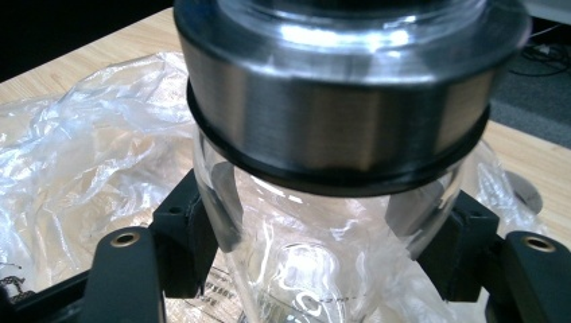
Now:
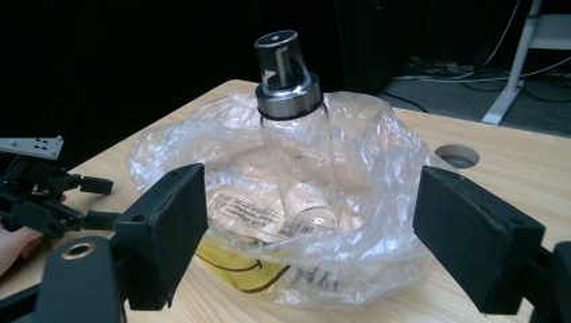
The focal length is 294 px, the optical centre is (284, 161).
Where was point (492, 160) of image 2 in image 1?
[557, 207]
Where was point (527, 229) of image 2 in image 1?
on the gripper
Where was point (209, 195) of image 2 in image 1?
[123, 225]
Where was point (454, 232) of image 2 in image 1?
on the gripper
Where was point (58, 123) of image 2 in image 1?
out of view
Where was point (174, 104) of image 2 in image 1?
[96, 25]
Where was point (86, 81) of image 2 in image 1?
out of view
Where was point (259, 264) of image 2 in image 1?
out of view
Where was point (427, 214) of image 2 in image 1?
on the gripper
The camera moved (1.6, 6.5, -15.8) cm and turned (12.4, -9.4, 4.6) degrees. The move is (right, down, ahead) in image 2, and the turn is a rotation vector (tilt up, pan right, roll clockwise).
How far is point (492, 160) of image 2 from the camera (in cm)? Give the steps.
In image 1: (557, 207)
Lens distortion: small
Corrected for the turn = (557, 207) rotated by (-12.4, 9.4, -4.6) degrees = (693, 262)
Shift in x = 693 - 492 = 201 px
Pixels from centre = 693 - 284 = 409 px
Depth = (focal length * move right - pixels from centre * move ahead) / shift = (294 * 1.6 - 409 * (-15.8)) / 201 = (470.4 - (-6462.2)) / 201 = 6932.6 / 201 = 34.5 cm
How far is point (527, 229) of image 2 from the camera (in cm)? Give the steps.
In image 1: it moves with the camera, so can't triangulate
Depth by eye: about 6.2 cm
